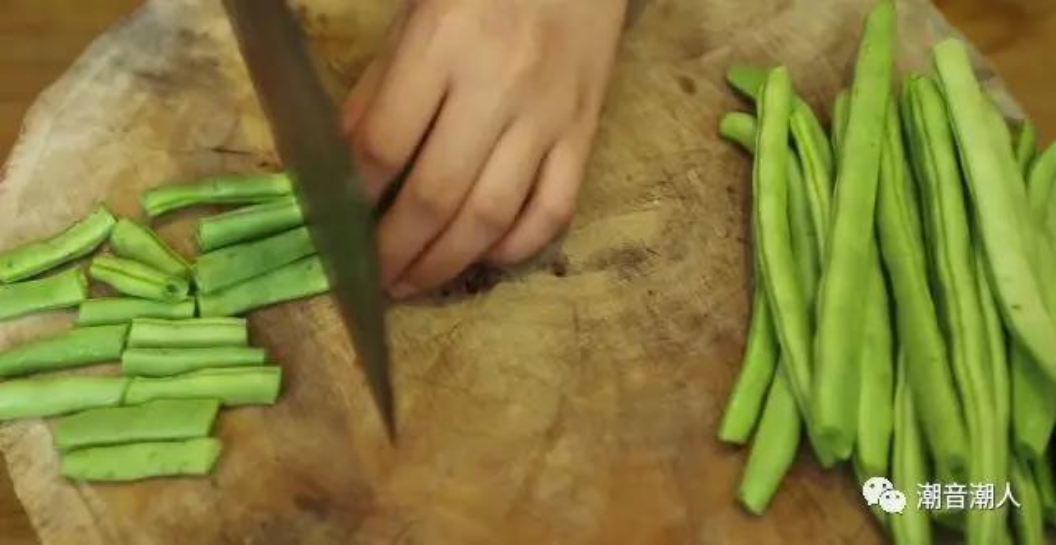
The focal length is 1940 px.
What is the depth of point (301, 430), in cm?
73.6
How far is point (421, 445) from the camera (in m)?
0.733
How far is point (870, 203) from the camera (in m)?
0.757
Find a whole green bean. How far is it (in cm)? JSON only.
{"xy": [919, 309], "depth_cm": 73.1}
